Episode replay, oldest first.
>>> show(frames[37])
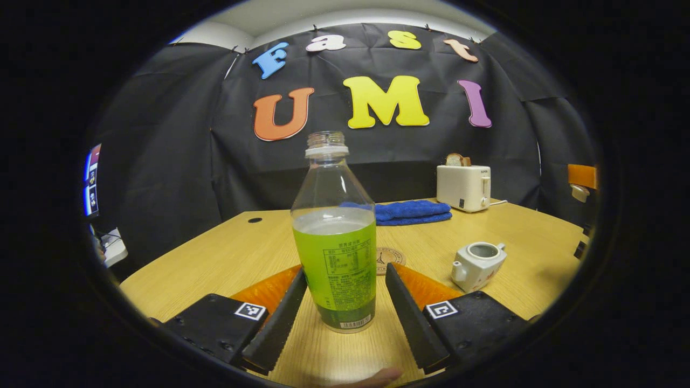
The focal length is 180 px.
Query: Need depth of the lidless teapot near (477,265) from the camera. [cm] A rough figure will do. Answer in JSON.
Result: {"value_cm": 13}
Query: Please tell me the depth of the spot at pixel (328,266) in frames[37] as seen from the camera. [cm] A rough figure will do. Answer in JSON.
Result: {"value_cm": 11}
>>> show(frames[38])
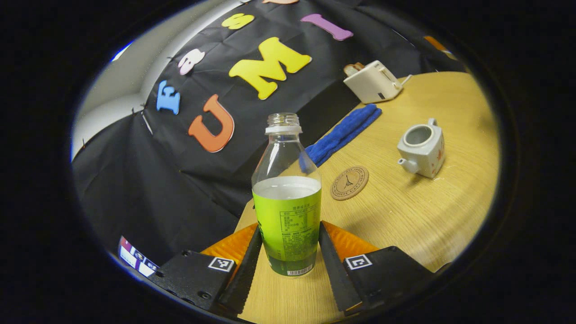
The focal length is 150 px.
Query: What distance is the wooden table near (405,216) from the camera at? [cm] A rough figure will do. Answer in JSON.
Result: {"value_cm": 12}
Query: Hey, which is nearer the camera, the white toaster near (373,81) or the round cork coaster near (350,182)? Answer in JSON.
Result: {"value": "round cork coaster"}
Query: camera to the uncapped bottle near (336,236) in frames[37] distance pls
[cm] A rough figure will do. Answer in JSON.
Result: {"value_cm": 10}
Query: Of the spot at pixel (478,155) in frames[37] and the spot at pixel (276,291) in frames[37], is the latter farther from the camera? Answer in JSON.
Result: {"value": false}
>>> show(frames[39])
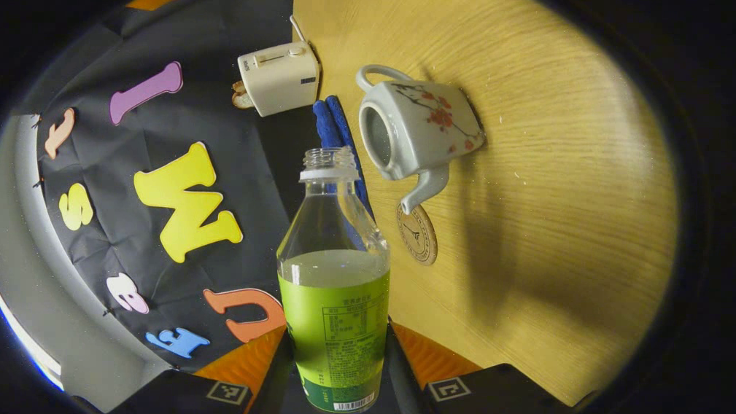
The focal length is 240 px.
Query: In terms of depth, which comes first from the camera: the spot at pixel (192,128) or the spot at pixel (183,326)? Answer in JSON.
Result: {"value": "spot at pixel (192,128)"}
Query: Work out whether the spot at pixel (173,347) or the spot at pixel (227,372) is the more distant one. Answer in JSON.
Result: {"value": "spot at pixel (173,347)"}
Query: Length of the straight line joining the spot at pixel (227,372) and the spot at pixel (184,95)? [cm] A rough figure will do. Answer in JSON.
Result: {"value_cm": 77}
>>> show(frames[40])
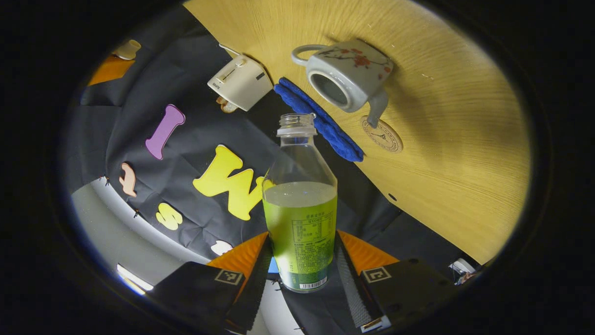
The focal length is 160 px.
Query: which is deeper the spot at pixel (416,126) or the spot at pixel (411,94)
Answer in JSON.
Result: {"value": "spot at pixel (416,126)"}
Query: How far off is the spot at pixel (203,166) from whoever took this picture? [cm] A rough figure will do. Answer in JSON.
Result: {"value_cm": 63}
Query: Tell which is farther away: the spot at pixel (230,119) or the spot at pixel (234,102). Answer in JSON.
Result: {"value": "spot at pixel (230,119)"}
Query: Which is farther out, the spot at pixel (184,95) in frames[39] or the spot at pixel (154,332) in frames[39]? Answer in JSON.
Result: {"value": "spot at pixel (154,332) in frames[39]"}
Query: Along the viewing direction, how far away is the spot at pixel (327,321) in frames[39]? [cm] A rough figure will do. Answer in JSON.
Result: {"value_cm": 9}
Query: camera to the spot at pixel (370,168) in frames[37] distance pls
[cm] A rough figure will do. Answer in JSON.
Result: {"value_cm": 62}
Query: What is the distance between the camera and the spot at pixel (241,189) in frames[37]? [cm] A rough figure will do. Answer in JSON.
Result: {"value_cm": 68}
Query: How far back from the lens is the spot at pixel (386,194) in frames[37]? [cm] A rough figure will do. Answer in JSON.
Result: {"value_cm": 64}
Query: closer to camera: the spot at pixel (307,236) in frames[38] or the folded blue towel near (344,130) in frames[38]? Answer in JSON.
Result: {"value": "spot at pixel (307,236) in frames[38]"}
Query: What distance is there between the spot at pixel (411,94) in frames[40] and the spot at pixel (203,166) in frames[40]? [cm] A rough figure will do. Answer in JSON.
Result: {"value_cm": 76}
